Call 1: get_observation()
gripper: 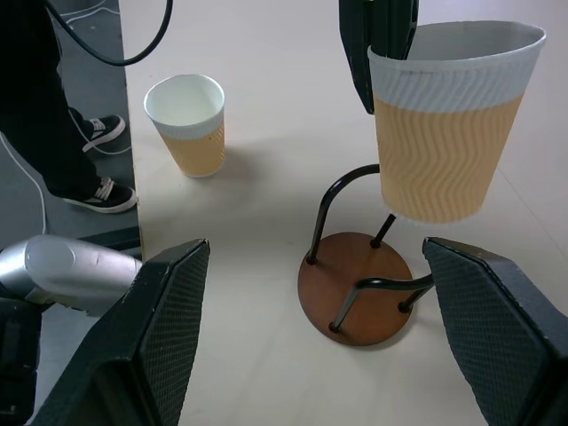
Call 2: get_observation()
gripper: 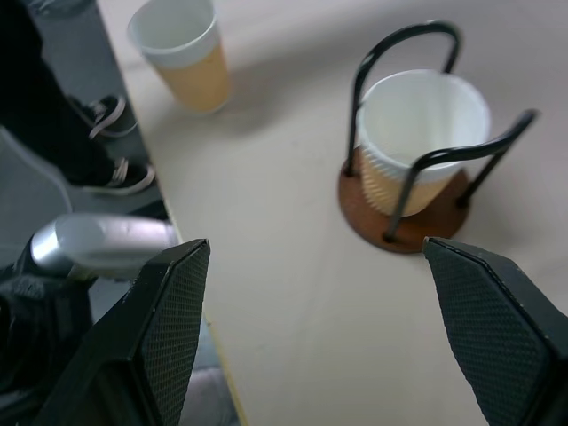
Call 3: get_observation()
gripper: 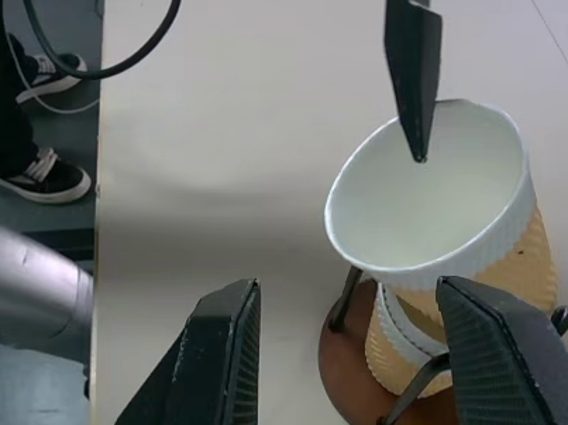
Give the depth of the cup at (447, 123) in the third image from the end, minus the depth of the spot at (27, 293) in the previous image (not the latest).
-7.3 inches
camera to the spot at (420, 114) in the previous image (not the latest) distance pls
around 9.1 inches
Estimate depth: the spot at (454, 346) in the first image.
around 3.4 inches
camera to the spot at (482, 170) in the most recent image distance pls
around 7.8 inches
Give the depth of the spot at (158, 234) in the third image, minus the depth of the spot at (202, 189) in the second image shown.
2.2 inches
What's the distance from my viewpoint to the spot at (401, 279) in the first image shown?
around 12.5 inches
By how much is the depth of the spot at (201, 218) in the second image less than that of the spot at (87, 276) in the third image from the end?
4.1 inches
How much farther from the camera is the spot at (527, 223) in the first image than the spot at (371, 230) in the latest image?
5.5 inches
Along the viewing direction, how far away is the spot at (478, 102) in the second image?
around 8.0 inches
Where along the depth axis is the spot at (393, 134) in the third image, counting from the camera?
around 8.7 inches
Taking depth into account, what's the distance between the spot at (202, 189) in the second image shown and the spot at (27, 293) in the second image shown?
around 8.0 inches
